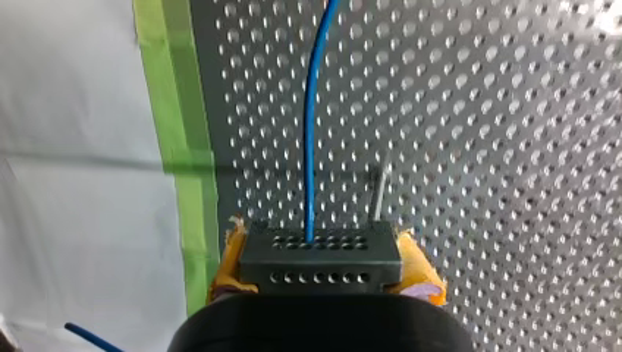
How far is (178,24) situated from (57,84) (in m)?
0.140

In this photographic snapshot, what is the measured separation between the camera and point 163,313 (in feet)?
1.611

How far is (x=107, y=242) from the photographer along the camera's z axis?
0.475 m

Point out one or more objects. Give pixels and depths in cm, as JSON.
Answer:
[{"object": "connector", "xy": [320, 254], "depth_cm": 11.4}]

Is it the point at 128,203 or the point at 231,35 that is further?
the point at 128,203

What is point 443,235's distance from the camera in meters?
0.386

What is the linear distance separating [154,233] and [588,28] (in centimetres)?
41.4

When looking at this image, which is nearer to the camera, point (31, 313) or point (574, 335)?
point (574, 335)

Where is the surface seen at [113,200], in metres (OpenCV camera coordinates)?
(-0.202, 0.012, 0.449)

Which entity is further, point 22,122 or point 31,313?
point 31,313

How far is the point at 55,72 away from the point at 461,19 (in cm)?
35.6

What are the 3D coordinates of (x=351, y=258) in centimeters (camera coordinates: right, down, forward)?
(1.0, 1.8, 11.3)

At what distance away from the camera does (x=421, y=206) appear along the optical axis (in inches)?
14.96

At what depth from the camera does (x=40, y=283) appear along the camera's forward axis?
53.4 cm

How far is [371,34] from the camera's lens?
1.108ft

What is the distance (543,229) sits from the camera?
0.366 m

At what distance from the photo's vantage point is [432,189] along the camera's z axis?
37.3 centimetres

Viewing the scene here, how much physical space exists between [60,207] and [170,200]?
0.136 m
